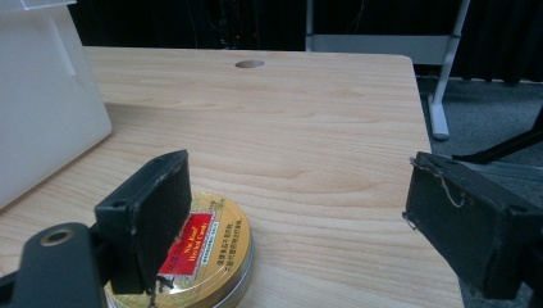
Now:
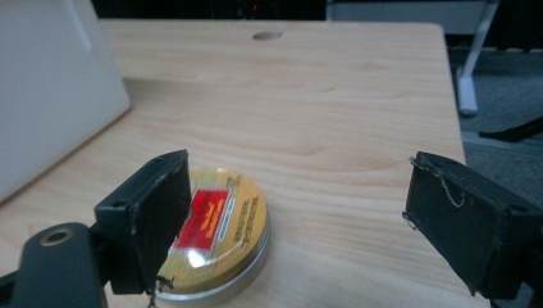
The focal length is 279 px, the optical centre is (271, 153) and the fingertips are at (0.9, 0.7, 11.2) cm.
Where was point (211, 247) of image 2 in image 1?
[195, 270]
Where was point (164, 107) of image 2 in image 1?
[146, 132]
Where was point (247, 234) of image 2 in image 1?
[231, 257]
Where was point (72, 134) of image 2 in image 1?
[50, 159]
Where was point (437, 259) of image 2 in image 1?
[416, 277]
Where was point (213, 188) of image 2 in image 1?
[196, 211]
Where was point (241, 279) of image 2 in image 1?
[225, 303]
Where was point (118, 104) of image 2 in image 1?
[99, 129]
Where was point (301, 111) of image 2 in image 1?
[283, 135]
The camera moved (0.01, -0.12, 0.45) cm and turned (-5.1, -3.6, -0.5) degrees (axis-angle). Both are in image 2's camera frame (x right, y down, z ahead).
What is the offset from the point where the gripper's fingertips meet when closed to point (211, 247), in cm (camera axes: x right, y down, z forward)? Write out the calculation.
Match in image 1: (195, 270)
Lens distortion: small
Without the rotation = (195, 270) rotated by (5.1, 3.6, 0.5) degrees = (215, 240)
Disparity in y = 240 - 247 = -7 px, too small to triangulate
Estimated depth ≈ 12.3 cm
Right of the camera = (x - centre x) · depth / focal length = (211 - 271) · 12.3 / 279 = -2.6 cm
Down from the camera = (y - centre y) · depth / focal length = (247 - 153) · 12.3 / 279 = 4.1 cm
From the fingertips = (right, down, depth) - fingertips = (-2.6, 4.1, 12.3) - (0.9, 0.7, 11.2) = (-3.5, 3.4, 1.1) cm
Between the fingers? no
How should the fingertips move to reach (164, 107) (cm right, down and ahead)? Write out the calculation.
Match in image 1: (146, 132)
Lens distortion: small
Without the rotation = (146, 132) rotated by (5.1, 3.6, 0.5) degrees = (166, 107)
Disparity in x = 166 - 164 = 2 px, too small to triangulate
Estimated depth ≈ 28.1 cm
Right of the camera = (x - centre x) · depth / focal length = (164 - 271) · 28.1 / 279 = -10.8 cm
Down from the camera = (y - centre y) · depth / focal length = (107 - 153) · 28.1 / 279 = -4.6 cm
From the fingertips = (right, down, depth) - fingertips = (-10.8, -4.6, 28.1) - (0.9, 0.7, 11.2) = (-11.7, -5.3, 16.9) cm
Between the fingers? no
